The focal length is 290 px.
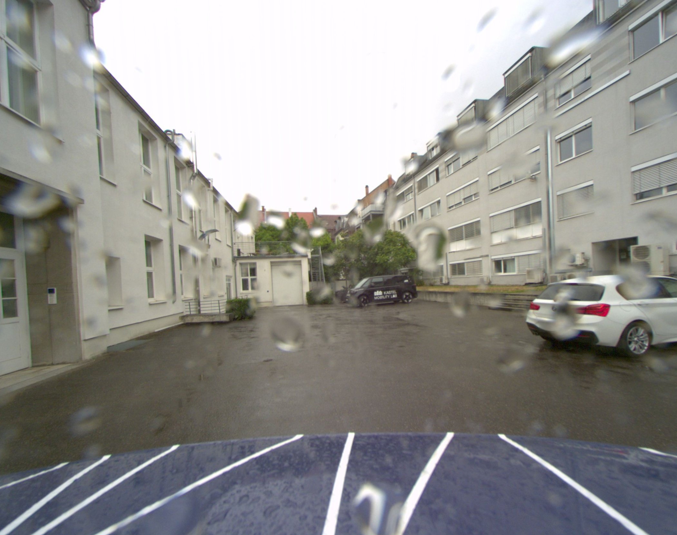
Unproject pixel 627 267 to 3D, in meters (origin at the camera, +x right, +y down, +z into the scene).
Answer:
(14.51, 0.00, 14.00)

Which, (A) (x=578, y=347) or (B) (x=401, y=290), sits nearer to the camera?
(A) (x=578, y=347)

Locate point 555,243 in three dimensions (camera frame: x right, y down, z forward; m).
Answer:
(12.23, -1.31, 16.00)

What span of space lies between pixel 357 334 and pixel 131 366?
18.9ft

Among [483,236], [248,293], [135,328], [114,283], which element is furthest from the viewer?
[248,293]

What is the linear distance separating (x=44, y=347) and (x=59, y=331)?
39 cm

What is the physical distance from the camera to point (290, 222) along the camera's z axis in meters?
53.5

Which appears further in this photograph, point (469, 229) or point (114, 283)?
point (469, 229)

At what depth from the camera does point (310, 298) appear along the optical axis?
21819mm

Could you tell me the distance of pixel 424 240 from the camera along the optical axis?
99.6 feet

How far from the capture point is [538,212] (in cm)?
1732

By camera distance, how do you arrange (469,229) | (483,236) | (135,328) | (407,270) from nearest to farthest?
1. (135,328)
2. (483,236)
3. (469,229)
4. (407,270)

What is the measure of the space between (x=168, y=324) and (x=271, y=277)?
11.9 metres

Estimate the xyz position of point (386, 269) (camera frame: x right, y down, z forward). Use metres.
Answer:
(5.50, 0.32, 32.62)

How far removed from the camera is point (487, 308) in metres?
13.7

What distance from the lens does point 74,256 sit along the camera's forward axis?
6.59 metres

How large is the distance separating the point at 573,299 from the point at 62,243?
10269 millimetres

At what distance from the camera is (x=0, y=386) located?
5.50m

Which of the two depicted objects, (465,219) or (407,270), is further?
(407,270)

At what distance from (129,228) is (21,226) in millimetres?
3439

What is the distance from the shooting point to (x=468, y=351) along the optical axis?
252 inches

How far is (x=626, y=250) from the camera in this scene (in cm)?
1462

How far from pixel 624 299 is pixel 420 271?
23.8 metres
